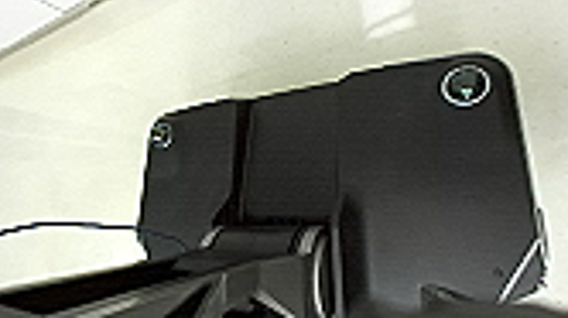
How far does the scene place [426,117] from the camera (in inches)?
16.48

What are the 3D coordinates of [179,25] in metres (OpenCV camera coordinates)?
(-0.351, -0.450, 1.031)

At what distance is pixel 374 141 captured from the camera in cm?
43.7

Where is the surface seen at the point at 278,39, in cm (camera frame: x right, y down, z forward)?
(-1.5, -33.9, 86.7)

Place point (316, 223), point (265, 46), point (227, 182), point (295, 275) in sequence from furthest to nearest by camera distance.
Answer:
point (265, 46) → point (227, 182) → point (316, 223) → point (295, 275)

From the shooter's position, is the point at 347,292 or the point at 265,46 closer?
the point at 347,292

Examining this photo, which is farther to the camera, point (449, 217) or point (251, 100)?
point (251, 100)

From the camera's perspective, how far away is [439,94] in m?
0.415

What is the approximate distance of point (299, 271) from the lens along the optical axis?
13.65 inches

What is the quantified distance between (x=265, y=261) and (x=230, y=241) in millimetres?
115

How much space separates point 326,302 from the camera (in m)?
0.379

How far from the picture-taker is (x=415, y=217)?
1.320 feet

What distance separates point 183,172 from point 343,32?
0.533 m

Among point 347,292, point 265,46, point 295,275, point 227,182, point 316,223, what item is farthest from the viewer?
point 265,46

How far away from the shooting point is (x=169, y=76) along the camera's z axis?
3.386 ft

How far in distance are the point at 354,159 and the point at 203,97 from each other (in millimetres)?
655

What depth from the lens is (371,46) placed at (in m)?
0.758

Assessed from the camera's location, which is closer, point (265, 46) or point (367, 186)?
point (367, 186)

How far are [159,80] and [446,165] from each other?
3.129 feet

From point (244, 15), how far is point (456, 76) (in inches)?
27.60

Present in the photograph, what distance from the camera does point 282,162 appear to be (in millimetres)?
541

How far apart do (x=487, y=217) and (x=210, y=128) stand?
1.513 ft

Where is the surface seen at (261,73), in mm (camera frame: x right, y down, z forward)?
(-64, -246, 880)
